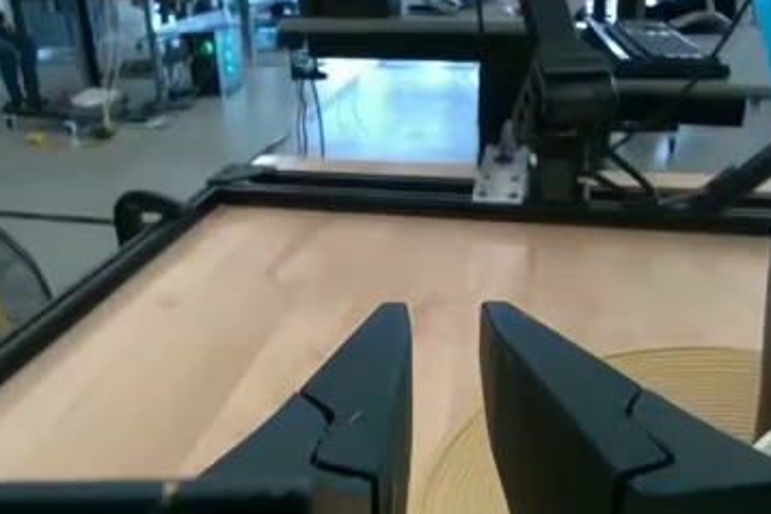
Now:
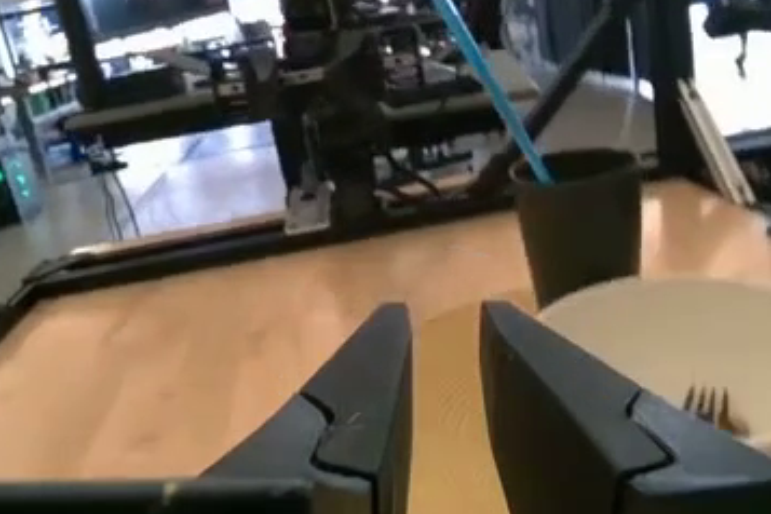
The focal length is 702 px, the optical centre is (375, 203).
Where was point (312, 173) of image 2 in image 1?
[512, 135]
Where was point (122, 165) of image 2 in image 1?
[321, 75]
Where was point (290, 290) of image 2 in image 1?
[464, 264]
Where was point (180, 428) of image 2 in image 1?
hidden
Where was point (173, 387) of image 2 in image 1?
[326, 345]
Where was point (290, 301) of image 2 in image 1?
[462, 277]
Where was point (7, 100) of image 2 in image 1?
out of view
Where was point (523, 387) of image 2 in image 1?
on the gripper
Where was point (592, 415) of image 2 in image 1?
on the gripper
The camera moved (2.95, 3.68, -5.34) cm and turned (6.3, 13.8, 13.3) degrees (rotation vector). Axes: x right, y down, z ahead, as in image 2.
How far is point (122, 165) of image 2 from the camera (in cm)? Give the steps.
Match in image 1: (321, 75)
Lens distortion: small
Corrected for the turn = (321, 75) rotated by (-6.3, -13.8, -13.3) degrees = (127, 185)
Parallax in y = 185 - 165 = 20 px
Pixels from centre = 185 - 203 = -18 px
Depth = (focal length · move down - pixels from centre · move ahead) / parallax = (702 · 3.68 - (-18) · (-5.34)) / 20 = (2583.36 - 96.12) / 20 = 2487.24 / 20 = 124.4 cm
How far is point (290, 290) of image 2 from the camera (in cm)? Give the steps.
Match in image 1: (464, 264)
Lens distortion: small
Corrected for the turn = (464, 264) rotated by (-6.3, -13.8, -13.3) degrees = (316, 339)
Parallax in y = 339 - 290 = 49 px
Pixels from centre = 339 - 203 = 136 px
Depth = (focal length · move down - pixels from centre · move ahead) / parallax = (702 · 3.68 - 136 · (-5.34)) / 49 = (2583.36 - (-726.24)) / 49 = 3309.6 / 49 = 67.5 cm
